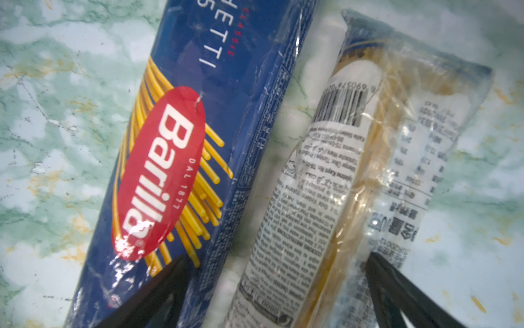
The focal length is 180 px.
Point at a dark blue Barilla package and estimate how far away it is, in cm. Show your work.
Pixel: (181, 156)
Edges: (123, 141), (252, 183)
Apparent size = √((252 − 123)² + (183 − 141)²) = 136 px
True size ≈ 6.9 cm
Depth = focal length × true size / apparent size = 180 × 6.9 / 136 = 9.1 cm
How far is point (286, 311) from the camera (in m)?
0.09
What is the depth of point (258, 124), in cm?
9.4
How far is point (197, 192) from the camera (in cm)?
9.1
